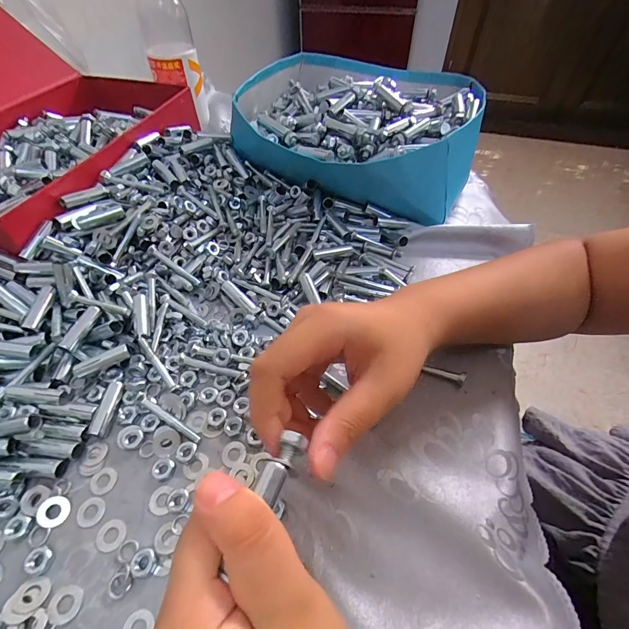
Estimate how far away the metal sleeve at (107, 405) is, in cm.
24.9
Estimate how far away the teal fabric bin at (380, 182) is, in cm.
43.3
